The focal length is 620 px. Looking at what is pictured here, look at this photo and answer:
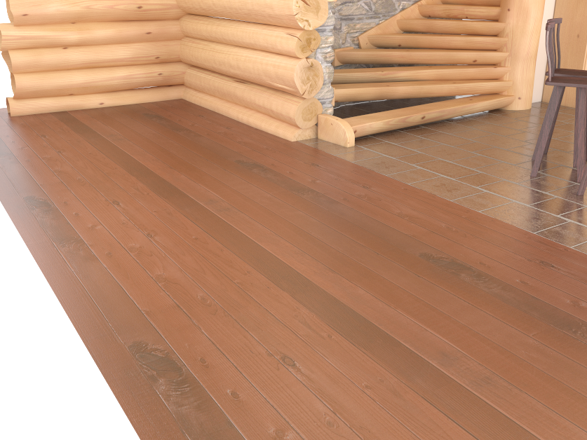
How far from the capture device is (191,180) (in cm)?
560

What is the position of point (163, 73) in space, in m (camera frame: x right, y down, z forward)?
(-1.86, -2.09, 8.97)

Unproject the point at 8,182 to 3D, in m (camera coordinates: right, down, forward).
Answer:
(-2.52, -0.33, 5.59)

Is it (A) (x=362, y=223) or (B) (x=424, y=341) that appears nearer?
(B) (x=424, y=341)

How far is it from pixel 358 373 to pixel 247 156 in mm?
3776

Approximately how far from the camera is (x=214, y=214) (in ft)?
15.7

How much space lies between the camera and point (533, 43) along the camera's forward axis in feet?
26.5

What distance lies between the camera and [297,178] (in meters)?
5.62

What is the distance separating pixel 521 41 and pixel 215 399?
276 inches

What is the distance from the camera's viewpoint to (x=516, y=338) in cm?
312

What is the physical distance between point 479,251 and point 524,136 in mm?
3381

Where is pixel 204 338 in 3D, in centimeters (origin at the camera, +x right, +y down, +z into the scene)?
(-45, 60, 317)

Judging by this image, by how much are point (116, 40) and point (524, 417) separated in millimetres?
7577

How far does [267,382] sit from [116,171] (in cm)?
363

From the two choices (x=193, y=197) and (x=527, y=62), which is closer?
(x=193, y=197)

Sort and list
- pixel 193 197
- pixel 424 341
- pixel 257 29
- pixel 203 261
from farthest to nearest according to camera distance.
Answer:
pixel 257 29 > pixel 193 197 > pixel 203 261 > pixel 424 341

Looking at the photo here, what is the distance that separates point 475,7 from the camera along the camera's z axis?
327 inches

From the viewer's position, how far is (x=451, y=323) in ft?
10.7

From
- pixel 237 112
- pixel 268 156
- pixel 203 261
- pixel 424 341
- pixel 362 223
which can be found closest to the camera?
pixel 424 341

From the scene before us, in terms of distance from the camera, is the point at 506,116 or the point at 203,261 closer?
the point at 203,261

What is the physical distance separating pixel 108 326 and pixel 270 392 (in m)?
1.05

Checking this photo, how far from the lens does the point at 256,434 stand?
8.19 feet

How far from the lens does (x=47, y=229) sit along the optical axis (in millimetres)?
4556
